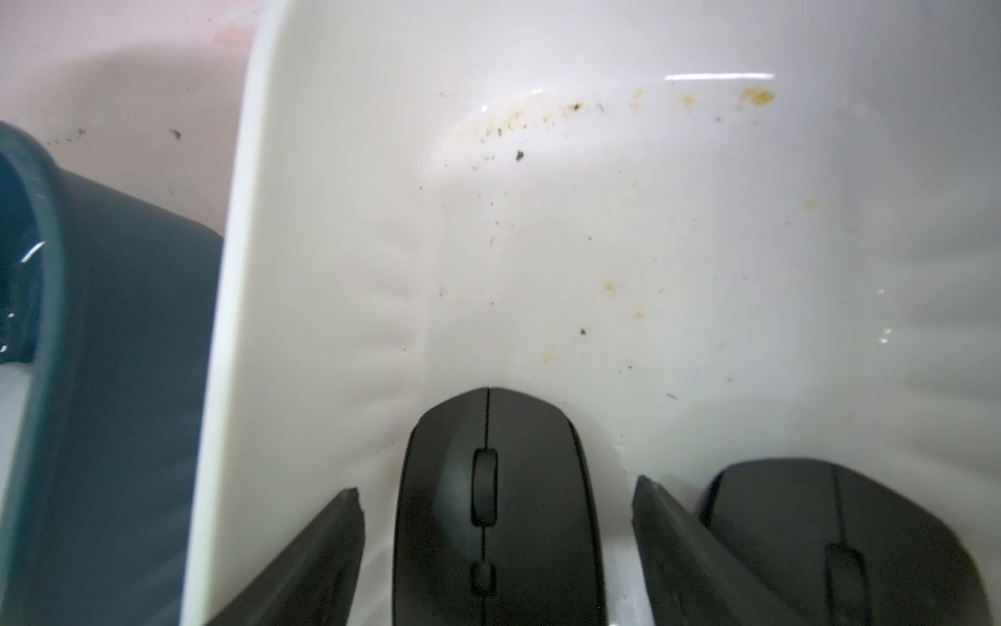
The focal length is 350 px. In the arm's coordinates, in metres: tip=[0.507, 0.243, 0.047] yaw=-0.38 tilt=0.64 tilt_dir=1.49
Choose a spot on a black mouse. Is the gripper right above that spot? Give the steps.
Black mouse: pixel (491, 542)
Where the gripper would land: (497, 506)
Gap right in the image ~ -0.001 m
Gap up in the image ~ -0.007 m
Image right, in the arm's axes = (cos(yaw), sin(yaw)) = (cos(-0.38), sin(-0.38)) = (0.929, -0.371)
Image up, in the arm's axes = (-sin(yaw), cos(yaw)) = (0.371, 0.929)
Move = gap right * image right + gap up * image up = -0.001 * (0.929, -0.371) + (-0.007) * (0.371, 0.929) = (-0.004, -0.006) m
Goal = tip + move = (0.507, 0.243) + (-0.004, -0.006) = (0.503, 0.237) m
Length of the move = sqrt((-0.004)**2 + (-0.006)**2) = 0.007 m
Lined up (within 0.02 m)? 0.007 < 0.02, so yes
